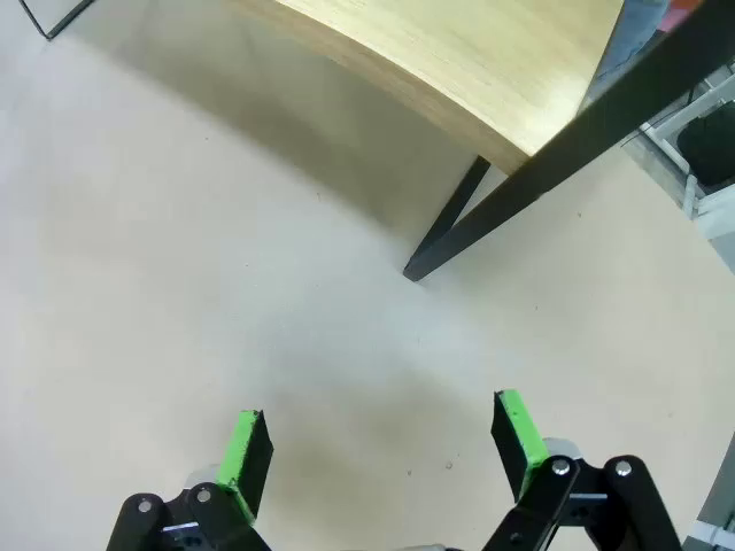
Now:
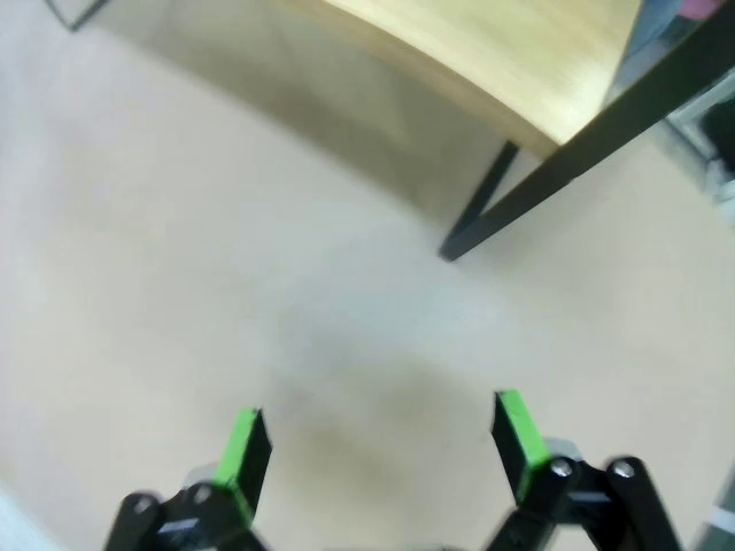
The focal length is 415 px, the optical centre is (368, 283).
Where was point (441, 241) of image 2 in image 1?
[407, 259]
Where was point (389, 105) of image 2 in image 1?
[359, 118]
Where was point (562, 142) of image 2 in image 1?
[532, 153]
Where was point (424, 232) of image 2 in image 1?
[390, 251]
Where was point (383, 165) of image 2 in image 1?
[350, 181]
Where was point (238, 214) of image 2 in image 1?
[201, 229]
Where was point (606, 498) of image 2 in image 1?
on the gripper
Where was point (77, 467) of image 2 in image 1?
[41, 486]
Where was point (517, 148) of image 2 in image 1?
[488, 163]
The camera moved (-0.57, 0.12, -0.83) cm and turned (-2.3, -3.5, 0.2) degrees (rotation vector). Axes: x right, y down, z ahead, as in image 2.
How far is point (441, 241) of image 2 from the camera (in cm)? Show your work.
In image 1: (407, 259)
Lens distortion: small
Corrected for the turn = (407, 259) rotated by (2.3, 3.5, -0.2) degrees = (433, 242)
Disparity in x = 433 − 441 = -8 px, too small to triangulate
Depth by eye ≈ 27.8 cm
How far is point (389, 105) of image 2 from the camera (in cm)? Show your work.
In image 1: (359, 118)
Lens distortion: too large to triangulate
Depth by eye ≈ 28.8 cm
